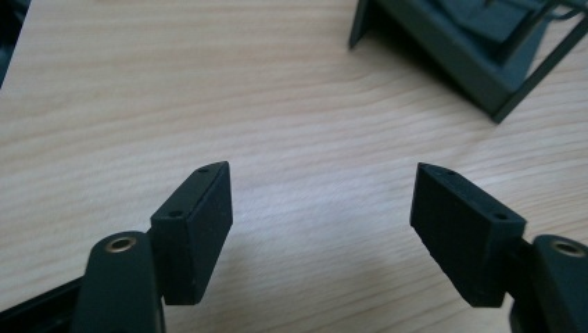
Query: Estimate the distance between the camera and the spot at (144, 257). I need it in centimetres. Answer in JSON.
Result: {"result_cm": 5.9}
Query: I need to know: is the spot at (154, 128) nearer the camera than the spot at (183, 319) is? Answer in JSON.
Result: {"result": false}
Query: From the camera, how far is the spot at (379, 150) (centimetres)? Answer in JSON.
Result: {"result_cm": 14.8}
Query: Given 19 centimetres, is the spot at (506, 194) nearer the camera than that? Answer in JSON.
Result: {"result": true}
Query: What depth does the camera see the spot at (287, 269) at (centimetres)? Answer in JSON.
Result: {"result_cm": 11.6}
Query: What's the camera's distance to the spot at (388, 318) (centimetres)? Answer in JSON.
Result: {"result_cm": 11.0}
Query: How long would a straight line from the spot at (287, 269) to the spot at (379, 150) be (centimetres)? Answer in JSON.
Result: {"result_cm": 7.2}
